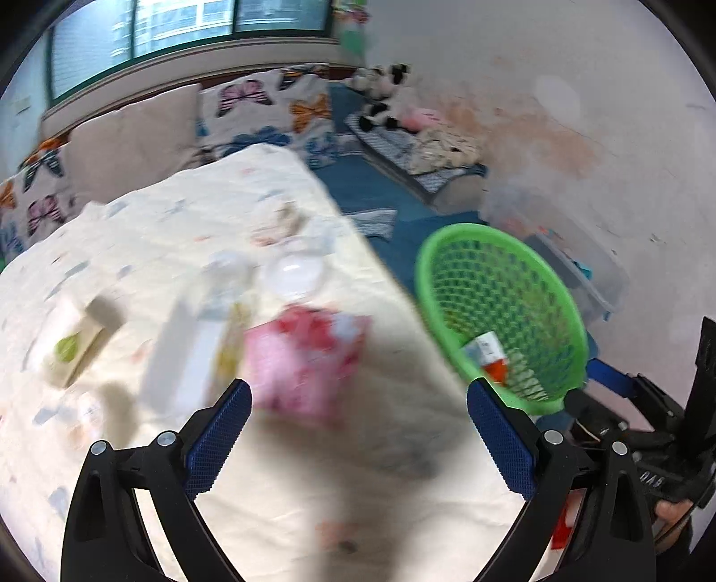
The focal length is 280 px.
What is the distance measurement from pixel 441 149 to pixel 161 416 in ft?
3.321

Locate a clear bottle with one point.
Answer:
(202, 331)

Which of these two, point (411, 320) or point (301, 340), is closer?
point (301, 340)

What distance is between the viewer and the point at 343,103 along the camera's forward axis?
104.2 centimetres

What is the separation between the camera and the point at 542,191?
0.735 m

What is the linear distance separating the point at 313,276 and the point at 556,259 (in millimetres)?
575

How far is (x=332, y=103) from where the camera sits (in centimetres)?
101.3

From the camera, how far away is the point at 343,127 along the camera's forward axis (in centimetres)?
112.0

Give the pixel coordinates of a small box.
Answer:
[72, 345]

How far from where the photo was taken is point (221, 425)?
0.080 meters

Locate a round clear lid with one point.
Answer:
(296, 273)

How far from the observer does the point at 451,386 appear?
0.218 m

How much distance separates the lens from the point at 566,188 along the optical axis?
2.121ft

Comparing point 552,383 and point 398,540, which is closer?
point 398,540

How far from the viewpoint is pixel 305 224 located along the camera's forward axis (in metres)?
0.321

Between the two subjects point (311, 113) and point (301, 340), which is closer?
point (301, 340)

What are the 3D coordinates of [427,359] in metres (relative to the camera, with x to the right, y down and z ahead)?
(0.061, 0.047, 0.230)

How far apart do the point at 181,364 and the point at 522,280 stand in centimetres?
46.7

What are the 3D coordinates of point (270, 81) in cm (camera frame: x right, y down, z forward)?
(-33.1, -85.7, 76.4)

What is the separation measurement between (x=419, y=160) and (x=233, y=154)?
67.5 centimetres

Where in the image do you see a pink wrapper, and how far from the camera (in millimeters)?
(304, 363), 163 millimeters
